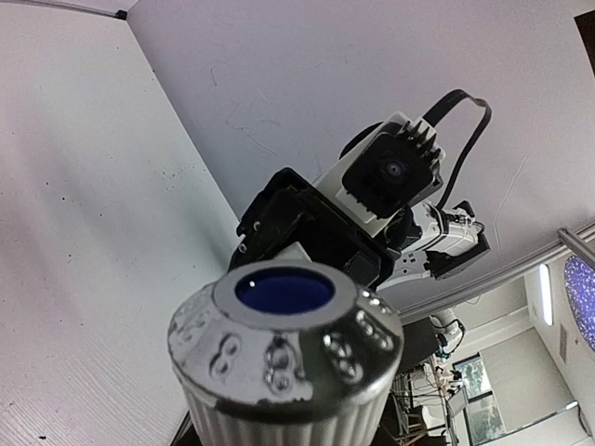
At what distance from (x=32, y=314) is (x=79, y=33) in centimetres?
51.0

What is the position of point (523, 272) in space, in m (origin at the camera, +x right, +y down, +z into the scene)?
(0.607, 0.144, 0.658)

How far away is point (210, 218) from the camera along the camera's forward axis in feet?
2.086

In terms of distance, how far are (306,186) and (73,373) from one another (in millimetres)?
314

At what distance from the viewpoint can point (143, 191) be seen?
0.487 metres

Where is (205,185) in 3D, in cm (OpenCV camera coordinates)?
(-18.2, -6.9, 66.9)

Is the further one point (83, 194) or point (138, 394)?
point (83, 194)

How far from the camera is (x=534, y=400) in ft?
10.173

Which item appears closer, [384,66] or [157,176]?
[157,176]

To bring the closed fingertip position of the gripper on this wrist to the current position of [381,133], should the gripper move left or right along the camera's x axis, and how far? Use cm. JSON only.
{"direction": "right", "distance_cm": 4.5}

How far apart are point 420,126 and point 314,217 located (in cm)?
8.1

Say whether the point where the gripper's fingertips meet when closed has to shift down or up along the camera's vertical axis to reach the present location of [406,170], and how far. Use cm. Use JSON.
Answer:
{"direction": "up", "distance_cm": 7.5}

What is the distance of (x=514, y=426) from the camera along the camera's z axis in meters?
2.993

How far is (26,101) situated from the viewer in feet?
1.028

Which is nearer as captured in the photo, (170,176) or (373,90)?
(170,176)

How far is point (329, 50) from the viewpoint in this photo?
596 millimetres

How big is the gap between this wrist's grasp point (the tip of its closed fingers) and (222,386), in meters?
0.056

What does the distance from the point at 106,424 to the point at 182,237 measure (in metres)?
0.336

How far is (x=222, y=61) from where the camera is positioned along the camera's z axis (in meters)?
0.642

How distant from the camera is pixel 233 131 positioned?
2.272 ft

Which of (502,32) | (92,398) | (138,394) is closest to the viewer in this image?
(92,398)

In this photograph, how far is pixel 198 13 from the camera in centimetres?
60.9

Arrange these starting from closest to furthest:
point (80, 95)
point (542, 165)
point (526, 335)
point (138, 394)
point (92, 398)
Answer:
1. point (92, 398)
2. point (138, 394)
3. point (80, 95)
4. point (542, 165)
5. point (526, 335)

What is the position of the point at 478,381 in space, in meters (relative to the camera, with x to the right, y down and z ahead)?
(3.130, 2.724, 4.124)

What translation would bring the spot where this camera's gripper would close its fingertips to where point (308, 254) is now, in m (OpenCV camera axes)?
(0.011, -0.029, 0.103)

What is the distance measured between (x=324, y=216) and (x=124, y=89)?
539 mm

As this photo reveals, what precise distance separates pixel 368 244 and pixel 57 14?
0.656 m
